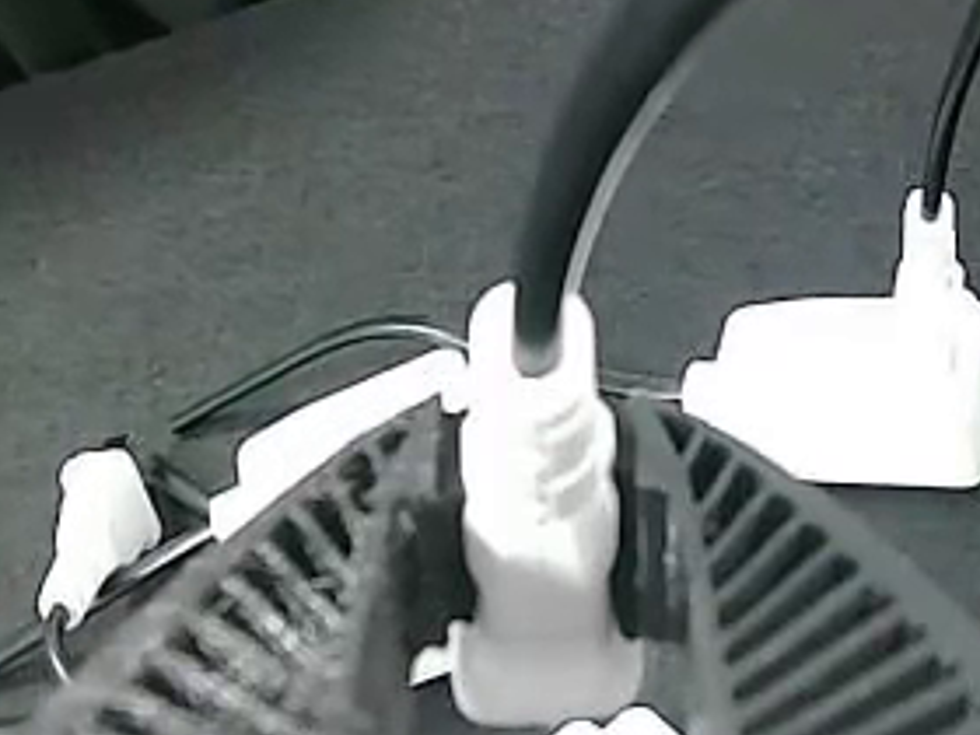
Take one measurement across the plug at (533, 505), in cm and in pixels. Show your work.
Real size ≈ 1.2 cm
Endpoints: (463, 505), (617, 505)
Size in pixels = 617 - 463 = 154 px
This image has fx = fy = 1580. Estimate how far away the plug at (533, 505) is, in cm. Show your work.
Distance = focal length × real size / size in pixels = 1580 × 1.2 / 154 = 12.3 cm
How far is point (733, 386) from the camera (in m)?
0.284
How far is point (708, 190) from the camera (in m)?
0.344
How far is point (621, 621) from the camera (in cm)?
13.1
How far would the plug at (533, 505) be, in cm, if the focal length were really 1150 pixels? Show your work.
Distance = focal length × real size / size in pixels = 1150 × 1.2 / 154 = 9.0 cm
